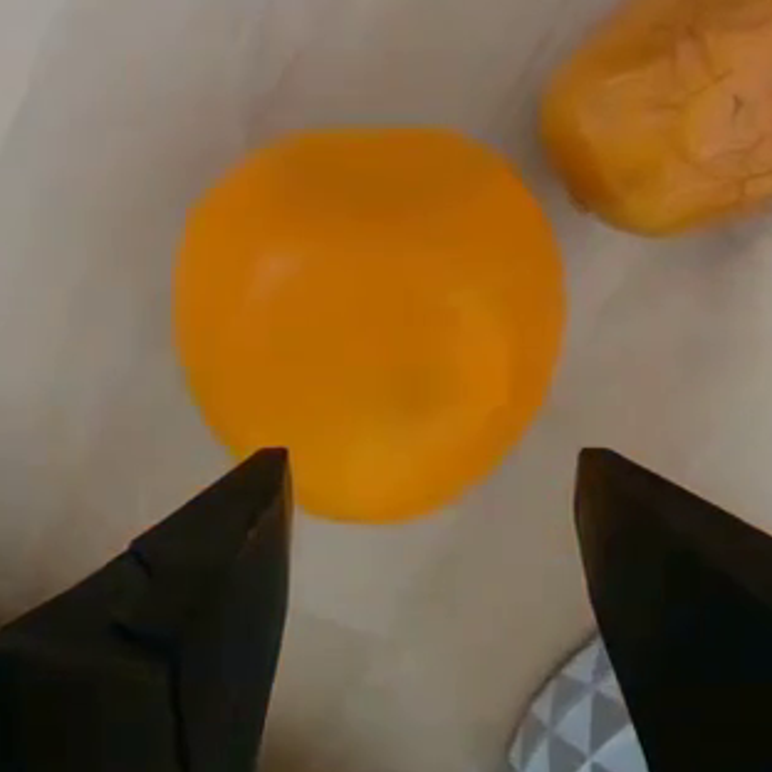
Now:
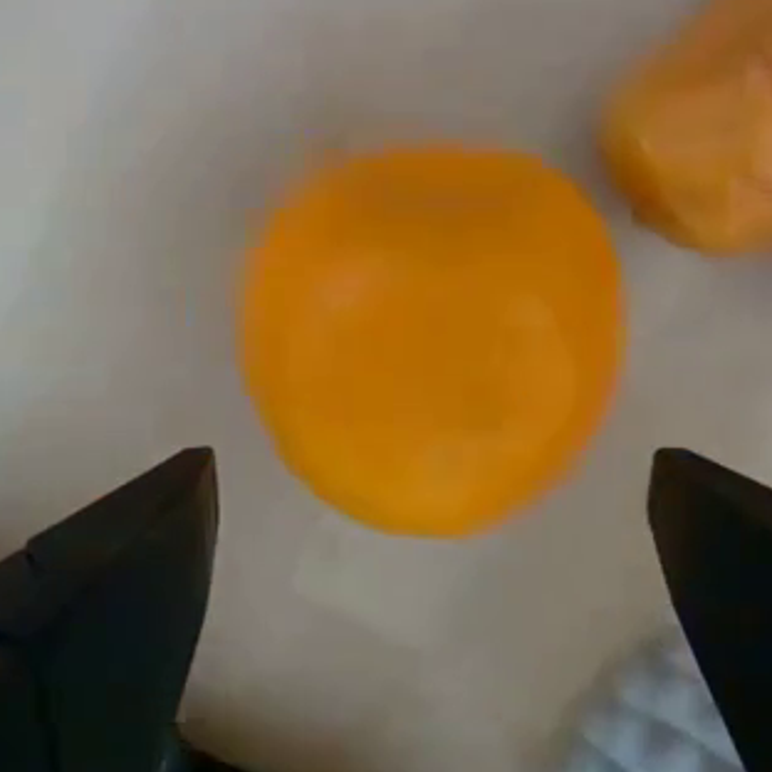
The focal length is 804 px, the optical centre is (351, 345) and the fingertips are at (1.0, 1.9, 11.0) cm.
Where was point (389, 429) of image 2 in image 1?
[324, 416]
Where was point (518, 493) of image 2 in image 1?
[453, 480]
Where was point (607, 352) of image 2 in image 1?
[539, 335]
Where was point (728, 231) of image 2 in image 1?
[665, 212]
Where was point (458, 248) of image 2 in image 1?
[392, 231]
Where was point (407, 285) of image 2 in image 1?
[340, 270]
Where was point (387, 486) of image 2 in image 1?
[328, 473]
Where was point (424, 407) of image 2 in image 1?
[359, 393]
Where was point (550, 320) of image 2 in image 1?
[486, 300]
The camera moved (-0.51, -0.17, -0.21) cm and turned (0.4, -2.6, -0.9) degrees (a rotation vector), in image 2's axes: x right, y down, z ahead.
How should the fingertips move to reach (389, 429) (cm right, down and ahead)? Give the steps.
Same point in image 1: (324, 416)
Lens distortion: small
Corrected for the turn = (324, 416) rotated by (-0.4, 2.6, 0.9) degrees = (359, 421)
Parallax in x = 359 - 389 = -30 px
Pixels from centre = 359 - 351 = 8 px
Depth = (focal length * move right - pixels from centre * move ahead) / parallax = (804 * (-0.51) - 8 * (-0.21)) / (-30) = (-410.04 - (-1.68)) / (-30) = -408.36 / (-30) = 13.6 cm
Right of the camera = (x - centre x) * depth / focal length = (389 - 351) * 13.6 / 804 = 0.6 cm
Down from the camera = (y - centre y) * depth / focal length = (429 - 345) * 13.6 / 804 = 1.4 cm
From the fingertips = (right, down, depth) - fingertips = (0.6, 1.4, 13.6) - (1.0, 1.9, 11.0) = (-0.4, -0.5, 2.6) cm
Between the fingers? no
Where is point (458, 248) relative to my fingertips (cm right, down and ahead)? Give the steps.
Same point in image 1: (392, 231)
Lens distortion: small
Corrected for the turn = (392, 231) rotated by (-0.4, 2.6, 0.9) degrees = (430, 237)
Parallax in x = 430 - 458 = -28 px
Pixels from centre = 430 - 351 = 79 px
Depth = (focal length * move right - pixels from centre * move ahead) / parallax = (804 * (-0.51) - 79 * (-0.21)) / (-28) = (-410.04 - (-16.59)) / (-28) = -393.45 / (-28) = 14.1 cm
Right of the camera = (x - centre x) * depth / focal length = (458 - 351) * 14.1 / 804 = 1.9 cm
Down from the camera = (y - centre y) * depth / focal length = (248 - 345) * 14.1 / 804 = -1.7 cm
From the fingertips = (right, down, depth) - fingertips = (1.9, -1.7, 14.1) - (1.0, 1.9, 11.0) = (0.9, -3.6, 3.1) cm
Between the fingers? no
